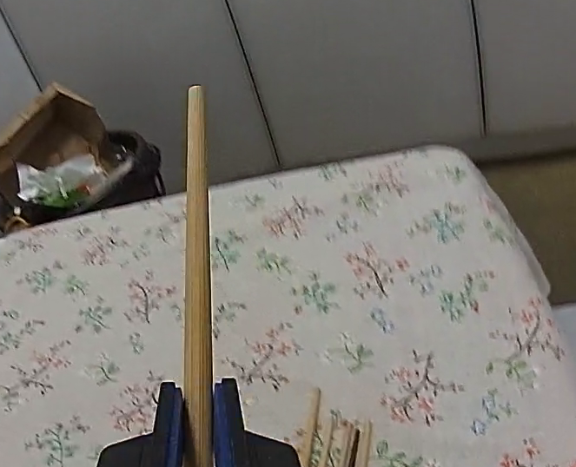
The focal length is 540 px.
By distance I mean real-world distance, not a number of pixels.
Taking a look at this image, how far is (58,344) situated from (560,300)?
27.41 inches

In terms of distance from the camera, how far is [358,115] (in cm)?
95.1

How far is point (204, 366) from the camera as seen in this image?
12.0 cm

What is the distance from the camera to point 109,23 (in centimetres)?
84.8

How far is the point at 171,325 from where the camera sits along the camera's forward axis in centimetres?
43.6

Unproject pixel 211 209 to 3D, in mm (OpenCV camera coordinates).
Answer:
(-77, -24, 538)

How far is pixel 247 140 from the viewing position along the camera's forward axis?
99.3cm

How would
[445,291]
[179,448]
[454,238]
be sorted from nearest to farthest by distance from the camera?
[179,448] → [445,291] → [454,238]

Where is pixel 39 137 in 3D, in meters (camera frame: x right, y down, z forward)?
(-0.400, -0.163, 0.798)

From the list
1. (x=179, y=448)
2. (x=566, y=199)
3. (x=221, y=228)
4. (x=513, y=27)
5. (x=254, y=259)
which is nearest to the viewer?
(x=179, y=448)

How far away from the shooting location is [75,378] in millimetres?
410

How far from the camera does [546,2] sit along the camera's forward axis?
0.78m

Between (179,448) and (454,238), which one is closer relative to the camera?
(179,448)

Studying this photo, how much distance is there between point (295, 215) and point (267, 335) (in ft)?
0.44

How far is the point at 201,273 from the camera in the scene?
0.448ft

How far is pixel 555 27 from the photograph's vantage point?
2.660 ft

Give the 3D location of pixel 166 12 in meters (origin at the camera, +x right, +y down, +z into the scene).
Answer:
(-0.193, -0.378, 0.836)

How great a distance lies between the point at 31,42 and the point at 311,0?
1.676ft

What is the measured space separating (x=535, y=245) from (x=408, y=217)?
19.27 inches

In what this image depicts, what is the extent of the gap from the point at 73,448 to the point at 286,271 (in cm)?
22.6

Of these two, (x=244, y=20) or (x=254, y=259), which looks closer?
(x=254, y=259)

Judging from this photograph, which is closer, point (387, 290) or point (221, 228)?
point (387, 290)

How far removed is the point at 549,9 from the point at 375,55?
330mm
